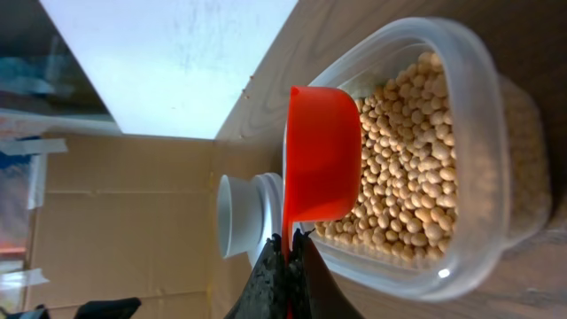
Which sits closer to the camera, the red scoop located at (321, 168) or the tan beans located at (407, 168), in this frame? It's the red scoop.
Where along the depth axis is the spot at (508, 190), counting from the camera? Maybe 9.0 centimetres.
depth from camera for the spot at (453, 241) It's roughly 9.6 centimetres from the lens.
